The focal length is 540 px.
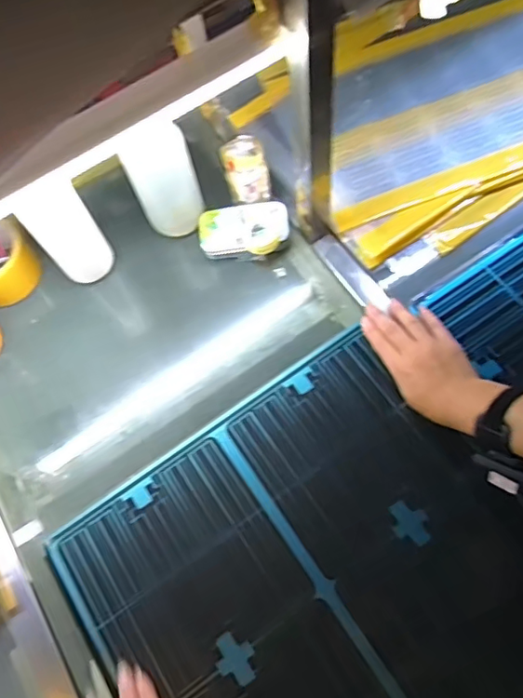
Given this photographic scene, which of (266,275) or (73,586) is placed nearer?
(73,586)

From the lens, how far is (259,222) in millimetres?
676

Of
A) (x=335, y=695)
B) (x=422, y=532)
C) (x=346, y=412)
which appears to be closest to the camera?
(x=335, y=695)

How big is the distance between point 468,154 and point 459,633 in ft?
1.875

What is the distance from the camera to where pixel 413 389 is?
57.3 centimetres

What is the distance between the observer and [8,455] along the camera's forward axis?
0.618 metres

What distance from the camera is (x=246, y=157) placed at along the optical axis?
0.664 m

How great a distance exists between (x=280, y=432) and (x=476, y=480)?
0.211 m

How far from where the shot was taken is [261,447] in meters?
0.600

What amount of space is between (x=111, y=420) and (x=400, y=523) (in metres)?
0.343

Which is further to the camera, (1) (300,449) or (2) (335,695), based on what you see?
(1) (300,449)

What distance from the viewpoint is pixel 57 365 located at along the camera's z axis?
2.226ft

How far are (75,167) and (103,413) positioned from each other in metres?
0.286

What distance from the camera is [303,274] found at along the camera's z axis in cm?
68.7

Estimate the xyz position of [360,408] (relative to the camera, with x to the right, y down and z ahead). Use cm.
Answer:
(11.2, 6.7, 61.6)

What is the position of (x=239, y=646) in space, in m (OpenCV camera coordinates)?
(-0.021, 0.289, 0.528)

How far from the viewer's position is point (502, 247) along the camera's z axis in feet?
2.211

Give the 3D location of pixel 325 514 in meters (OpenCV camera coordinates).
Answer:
(0.067, 0.173, 0.570)

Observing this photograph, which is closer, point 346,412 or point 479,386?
point 479,386

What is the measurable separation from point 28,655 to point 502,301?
0.648m

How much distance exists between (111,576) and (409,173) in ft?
1.984

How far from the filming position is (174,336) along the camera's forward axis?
0.679 metres

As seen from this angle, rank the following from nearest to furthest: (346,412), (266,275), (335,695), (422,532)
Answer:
(335,695), (422,532), (346,412), (266,275)
